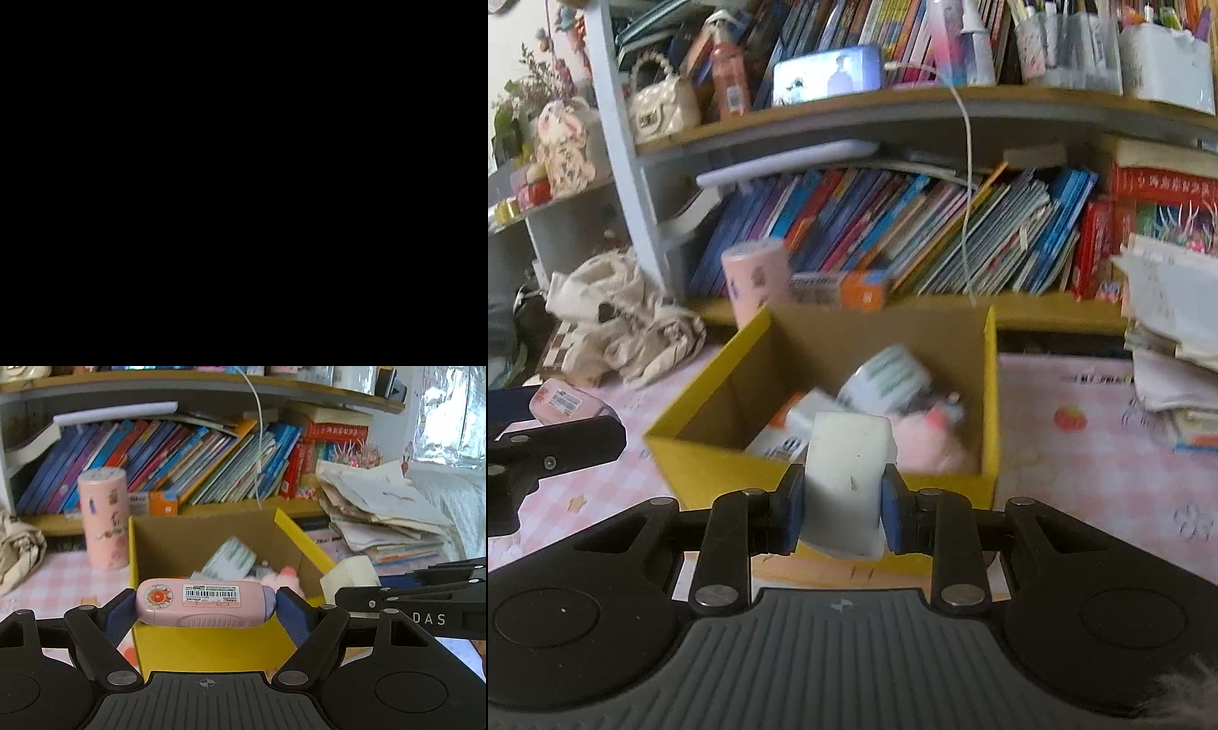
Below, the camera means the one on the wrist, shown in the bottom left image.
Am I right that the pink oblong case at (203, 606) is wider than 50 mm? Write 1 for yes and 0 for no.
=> 0
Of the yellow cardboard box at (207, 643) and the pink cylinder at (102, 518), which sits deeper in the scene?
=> The pink cylinder
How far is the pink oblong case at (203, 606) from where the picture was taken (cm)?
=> Roughly 14 cm
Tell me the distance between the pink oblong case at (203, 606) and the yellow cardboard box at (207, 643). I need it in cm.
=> Roughly 15 cm
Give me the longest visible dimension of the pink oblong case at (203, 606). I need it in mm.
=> Roughly 68 mm
